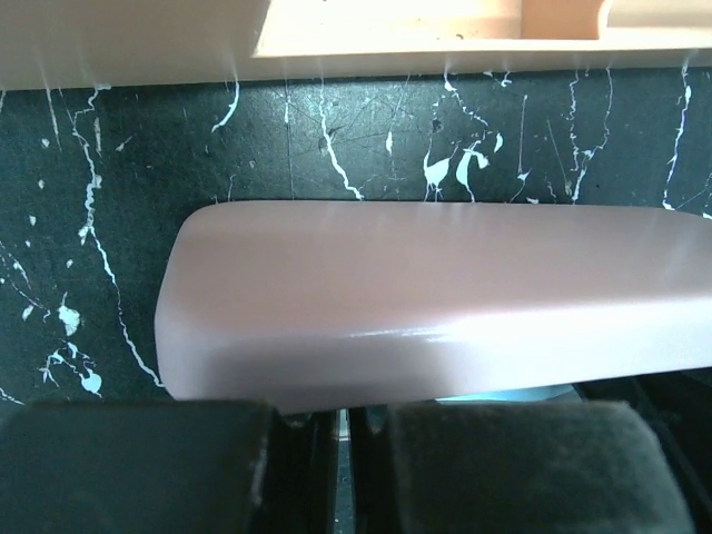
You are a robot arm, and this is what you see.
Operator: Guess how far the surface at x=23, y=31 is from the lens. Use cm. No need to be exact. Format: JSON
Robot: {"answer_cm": 6}
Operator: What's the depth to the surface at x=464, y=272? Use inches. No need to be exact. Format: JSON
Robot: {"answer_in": 3}
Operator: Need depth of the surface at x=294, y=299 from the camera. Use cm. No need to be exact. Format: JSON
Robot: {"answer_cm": 8}
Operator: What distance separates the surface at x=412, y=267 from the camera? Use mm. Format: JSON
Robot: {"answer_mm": 90}
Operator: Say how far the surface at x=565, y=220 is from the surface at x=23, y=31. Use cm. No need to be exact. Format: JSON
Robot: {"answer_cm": 12}
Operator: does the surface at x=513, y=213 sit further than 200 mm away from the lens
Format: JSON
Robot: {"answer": false}
